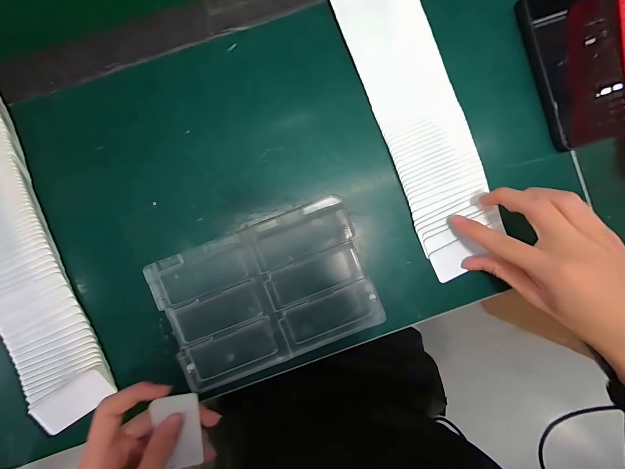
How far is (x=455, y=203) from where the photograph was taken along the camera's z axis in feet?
0.95

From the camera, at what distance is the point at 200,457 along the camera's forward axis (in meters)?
0.26

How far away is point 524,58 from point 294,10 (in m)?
0.24

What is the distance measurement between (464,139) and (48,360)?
46.2cm

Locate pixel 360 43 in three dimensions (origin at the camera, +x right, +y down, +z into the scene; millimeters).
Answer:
(49, -192, 287)

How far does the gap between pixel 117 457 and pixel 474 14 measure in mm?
520

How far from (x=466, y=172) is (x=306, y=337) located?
229mm

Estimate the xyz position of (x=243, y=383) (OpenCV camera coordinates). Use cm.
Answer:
(-6.9, 15.0, 29.0)

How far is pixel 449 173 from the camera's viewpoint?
28.7cm

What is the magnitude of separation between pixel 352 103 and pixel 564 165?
0.23m

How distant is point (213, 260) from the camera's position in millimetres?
278

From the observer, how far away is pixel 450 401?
1008 millimetres

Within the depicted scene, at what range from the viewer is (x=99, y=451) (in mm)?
215

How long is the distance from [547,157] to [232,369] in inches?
15.49

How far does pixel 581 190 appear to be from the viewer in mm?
298

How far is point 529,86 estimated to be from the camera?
29.6cm

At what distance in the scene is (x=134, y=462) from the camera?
23.7cm

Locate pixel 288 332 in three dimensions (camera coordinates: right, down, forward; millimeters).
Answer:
(-23, 96, 281)
